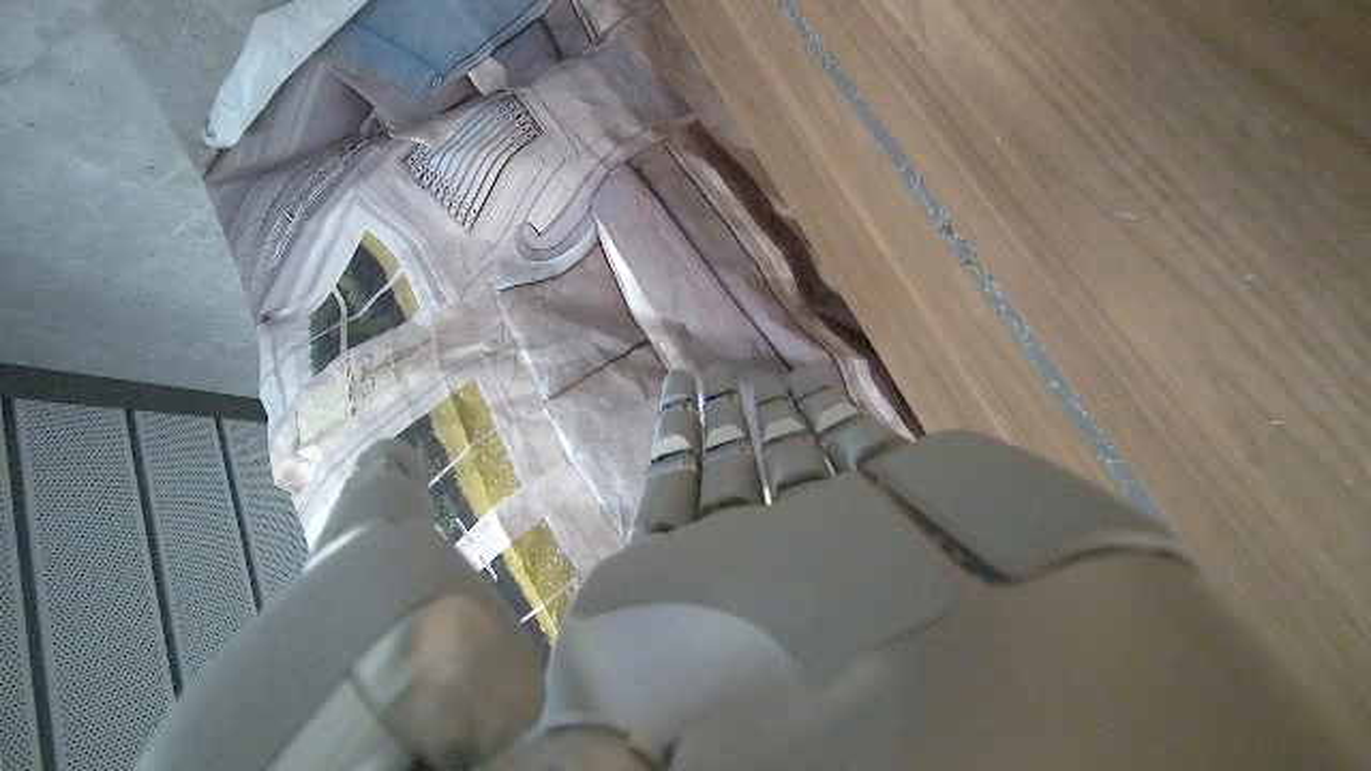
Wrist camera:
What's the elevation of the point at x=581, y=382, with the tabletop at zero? 31.8 centimetres
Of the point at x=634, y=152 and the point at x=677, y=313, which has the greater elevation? The point at x=677, y=313
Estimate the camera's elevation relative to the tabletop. 15.9 centimetres
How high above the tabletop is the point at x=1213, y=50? 0.0 centimetres
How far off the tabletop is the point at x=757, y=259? 6.5 centimetres
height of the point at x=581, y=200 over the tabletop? 22.4 centimetres
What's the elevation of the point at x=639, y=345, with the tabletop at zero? 23.8 centimetres
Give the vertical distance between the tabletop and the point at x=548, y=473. 38.7 centimetres
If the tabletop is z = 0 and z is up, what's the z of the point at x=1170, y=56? 0.0 centimetres
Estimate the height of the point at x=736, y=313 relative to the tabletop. 11.7 centimetres
